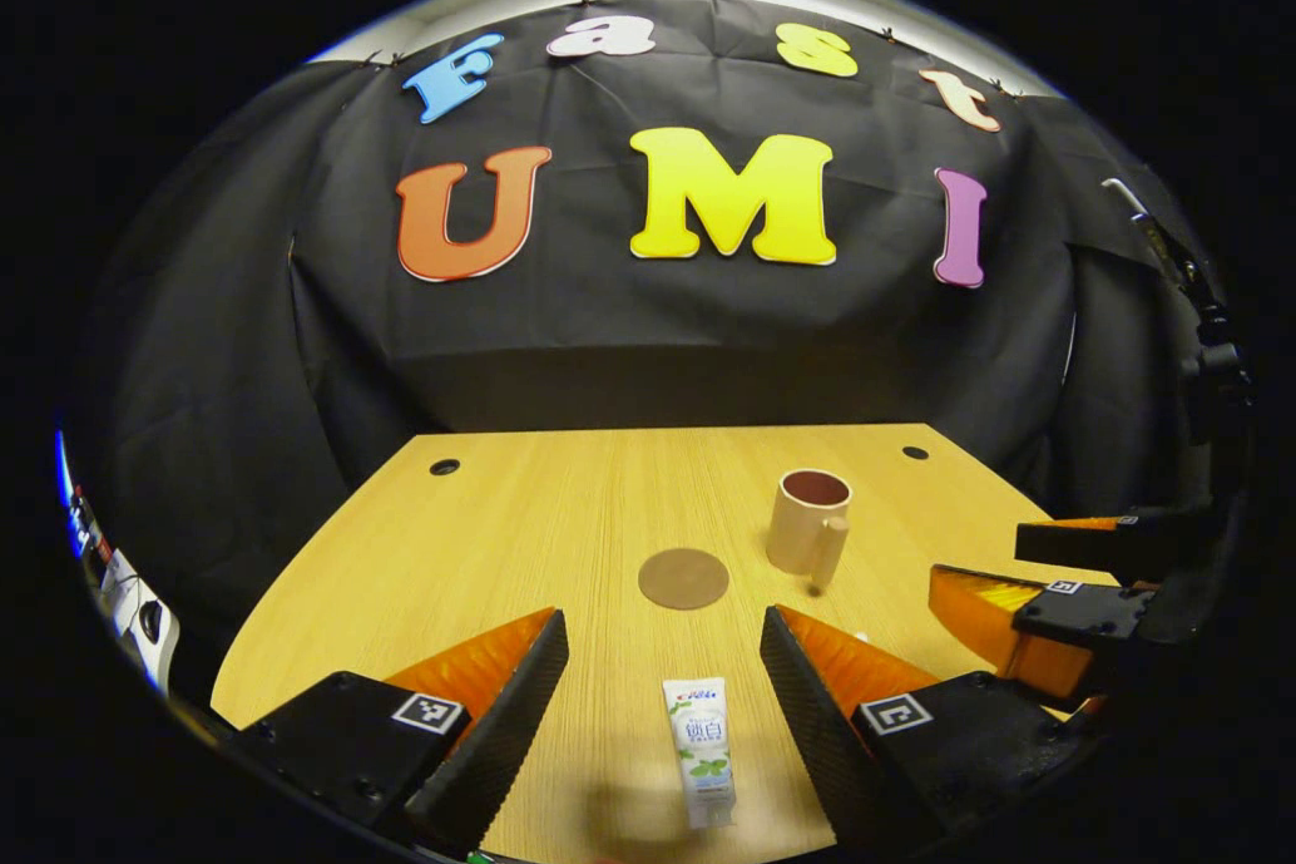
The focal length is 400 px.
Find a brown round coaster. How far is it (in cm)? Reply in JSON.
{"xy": [684, 579], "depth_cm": 36.7}
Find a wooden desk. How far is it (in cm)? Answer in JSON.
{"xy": [527, 522], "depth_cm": 44.0}
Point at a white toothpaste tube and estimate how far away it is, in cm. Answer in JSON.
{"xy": [697, 746], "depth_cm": 20.6}
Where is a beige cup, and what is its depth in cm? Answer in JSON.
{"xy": [807, 522], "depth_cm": 34.8}
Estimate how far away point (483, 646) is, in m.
0.105
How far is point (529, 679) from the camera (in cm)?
9.6
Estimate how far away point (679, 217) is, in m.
0.525
